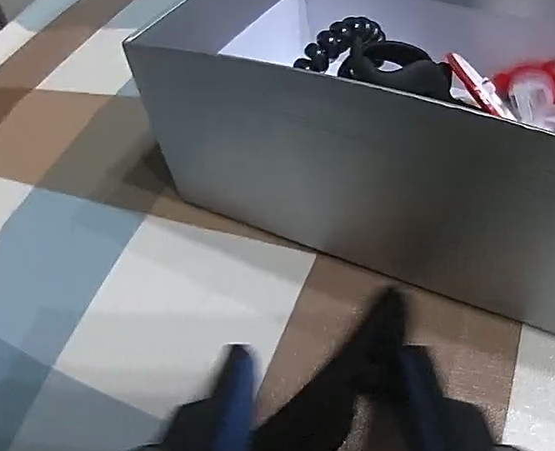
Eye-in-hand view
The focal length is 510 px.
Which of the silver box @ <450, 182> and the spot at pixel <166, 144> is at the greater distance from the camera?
the spot at pixel <166, 144>
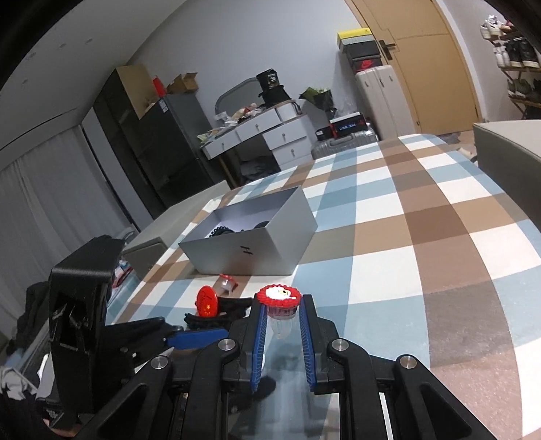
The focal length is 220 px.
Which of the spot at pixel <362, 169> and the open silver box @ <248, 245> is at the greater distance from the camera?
the spot at pixel <362, 169>
